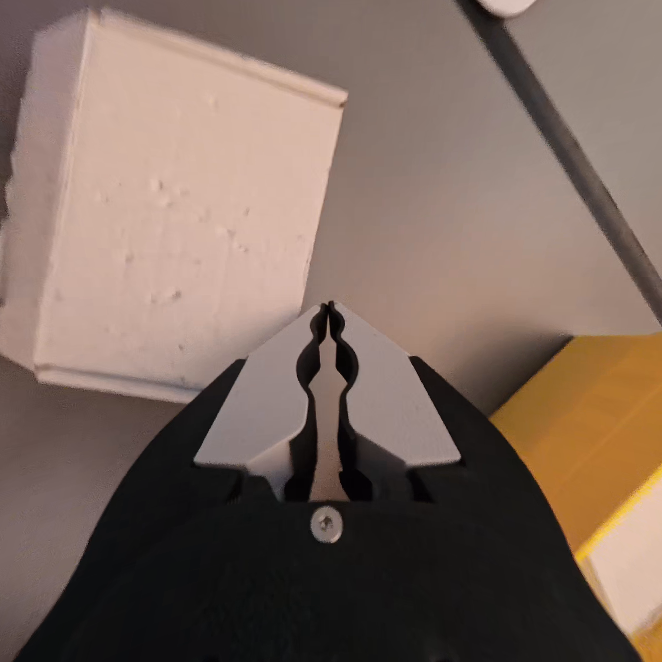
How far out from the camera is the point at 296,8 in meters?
0.174

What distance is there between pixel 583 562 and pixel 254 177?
30.6 cm

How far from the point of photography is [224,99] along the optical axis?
120 millimetres

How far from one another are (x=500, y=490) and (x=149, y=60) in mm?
190

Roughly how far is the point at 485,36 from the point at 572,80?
80 mm

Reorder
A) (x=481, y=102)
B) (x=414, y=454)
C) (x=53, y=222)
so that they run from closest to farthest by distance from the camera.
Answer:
1. (x=414, y=454)
2. (x=53, y=222)
3. (x=481, y=102)

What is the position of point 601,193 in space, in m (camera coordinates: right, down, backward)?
(0.221, -0.113, -0.227)

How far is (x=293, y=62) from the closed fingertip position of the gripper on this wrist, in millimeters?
160

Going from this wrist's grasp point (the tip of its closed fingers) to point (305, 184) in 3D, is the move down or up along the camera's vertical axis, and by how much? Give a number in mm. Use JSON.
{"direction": "up", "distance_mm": 55}

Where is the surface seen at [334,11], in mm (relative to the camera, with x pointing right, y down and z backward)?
(3, -206, -179)

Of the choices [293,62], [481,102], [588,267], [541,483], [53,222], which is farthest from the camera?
[588,267]

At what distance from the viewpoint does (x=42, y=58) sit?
122 mm

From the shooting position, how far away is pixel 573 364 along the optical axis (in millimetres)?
206

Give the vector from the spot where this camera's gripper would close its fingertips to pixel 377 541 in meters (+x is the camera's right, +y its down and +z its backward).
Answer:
(0.010, 0.049, 0.105)

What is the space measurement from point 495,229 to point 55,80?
26.0 centimetres

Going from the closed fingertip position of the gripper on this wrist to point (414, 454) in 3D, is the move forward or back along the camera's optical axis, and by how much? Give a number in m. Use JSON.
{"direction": "back", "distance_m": 0.087}

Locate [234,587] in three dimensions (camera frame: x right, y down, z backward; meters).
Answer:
(-0.015, 0.040, -0.043)

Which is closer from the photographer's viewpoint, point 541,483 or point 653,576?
point 541,483

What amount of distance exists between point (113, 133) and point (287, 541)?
157mm

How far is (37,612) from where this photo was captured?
0.563 ft

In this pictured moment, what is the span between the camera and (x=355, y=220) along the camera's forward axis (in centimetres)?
19.1

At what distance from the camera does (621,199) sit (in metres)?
0.231

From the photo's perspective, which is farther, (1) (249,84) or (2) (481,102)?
(2) (481,102)

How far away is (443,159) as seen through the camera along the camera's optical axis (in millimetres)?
200

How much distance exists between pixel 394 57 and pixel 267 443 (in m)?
0.251

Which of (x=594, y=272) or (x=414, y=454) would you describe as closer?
(x=414, y=454)

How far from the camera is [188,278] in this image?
0.124 meters
